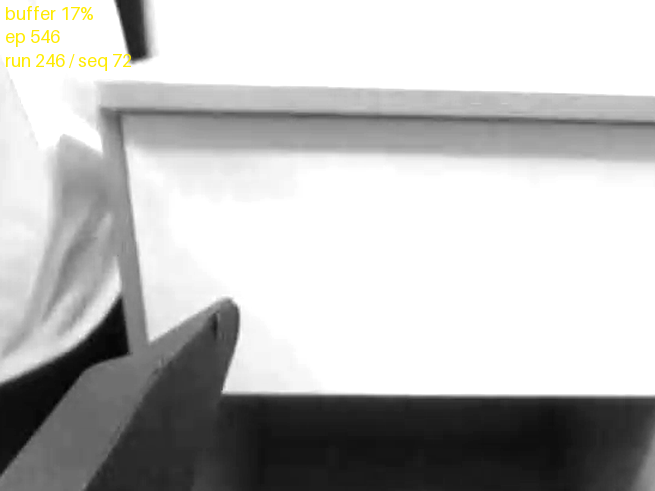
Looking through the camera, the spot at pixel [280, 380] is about 41.1 centimeters away.
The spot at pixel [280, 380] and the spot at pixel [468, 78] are 19.7 centimeters apart.
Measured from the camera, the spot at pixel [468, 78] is 36.8 centimeters away.
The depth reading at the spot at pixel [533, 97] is 32.2 centimeters.
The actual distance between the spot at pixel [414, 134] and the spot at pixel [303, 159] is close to 7.0 centimeters.
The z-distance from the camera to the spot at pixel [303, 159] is 37.2 centimeters.
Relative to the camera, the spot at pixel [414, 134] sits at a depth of 35.8 centimeters.
